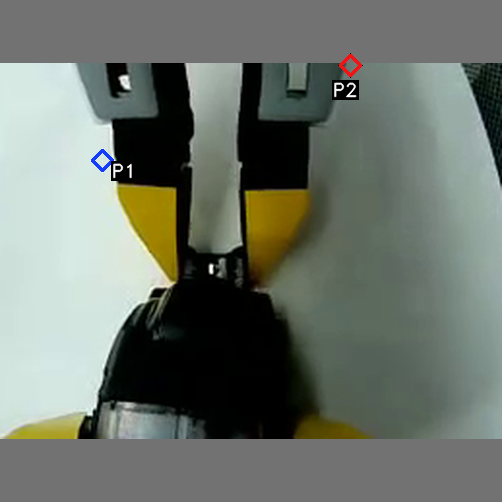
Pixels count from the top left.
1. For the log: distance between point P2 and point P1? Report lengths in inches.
Approximately 5.5 inches.
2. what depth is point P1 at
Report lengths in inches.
Approximately 7.3 inches.
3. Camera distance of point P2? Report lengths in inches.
Approximately 7.9 inches.
